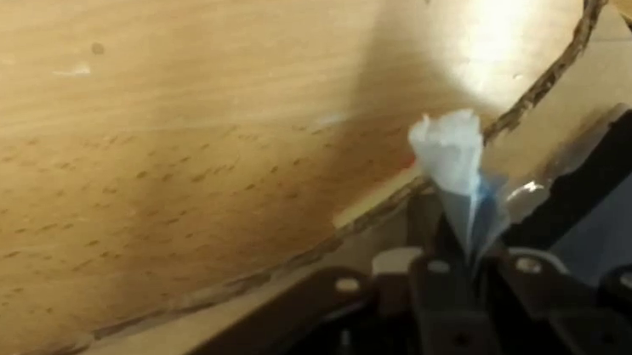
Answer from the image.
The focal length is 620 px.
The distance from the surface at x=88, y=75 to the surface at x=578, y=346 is 15.6 centimeters.
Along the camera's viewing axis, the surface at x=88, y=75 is 19.0 centimeters out.
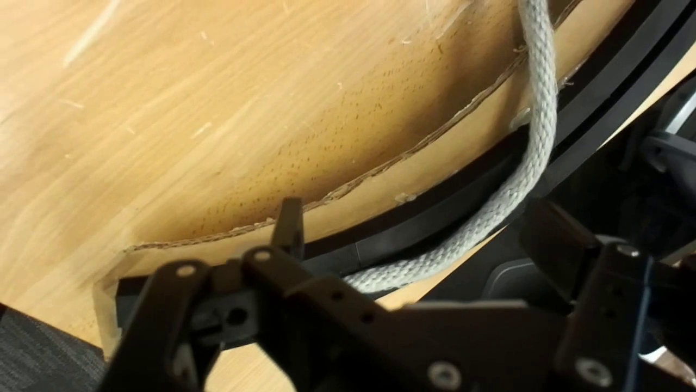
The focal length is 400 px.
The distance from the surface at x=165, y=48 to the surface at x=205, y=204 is 11.4 centimeters.
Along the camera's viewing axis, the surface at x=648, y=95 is 33.2 centimeters out.
